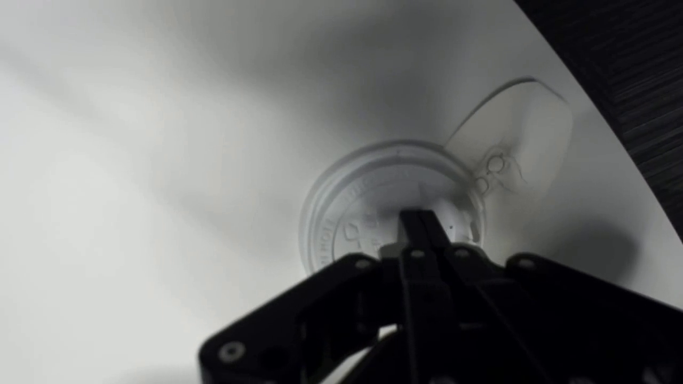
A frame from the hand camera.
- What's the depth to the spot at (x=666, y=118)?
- Around 43 inches.
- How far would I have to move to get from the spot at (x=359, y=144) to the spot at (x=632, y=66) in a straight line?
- About 48 inches apart.
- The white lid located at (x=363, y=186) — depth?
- Approximately 7 inches.
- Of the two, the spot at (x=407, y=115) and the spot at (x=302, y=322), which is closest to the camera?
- the spot at (x=302, y=322)
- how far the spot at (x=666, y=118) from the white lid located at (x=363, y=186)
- roughly 51 inches
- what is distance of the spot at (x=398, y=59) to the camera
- Looks like 7 inches.
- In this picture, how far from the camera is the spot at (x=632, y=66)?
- Looks like 42 inches.
